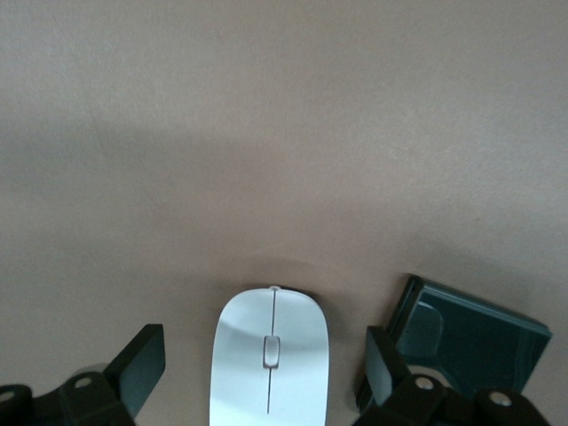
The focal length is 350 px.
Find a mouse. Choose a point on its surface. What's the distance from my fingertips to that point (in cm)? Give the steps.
Where the fingertips would meet: pixel (265, 346), depth: about 16.4 cm
Mouse: pixel (271, 345), depth: about 15.8 cm
Ahead = object depth - fingertip depth = 15.8 - 16.4 = -0.6 cm
Right of the fingertips: about 0.3 cm
Down from the fingertips: about -0.3 cm
Total distance = sqrt(ahead^2 + right^2 + down^2) = sqrt((-0.6)^2 + 0.3^2 + (-0.3)^2) = 0.7 cm
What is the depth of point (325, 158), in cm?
16.5
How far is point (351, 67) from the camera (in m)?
0.158
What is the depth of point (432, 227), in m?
0.171
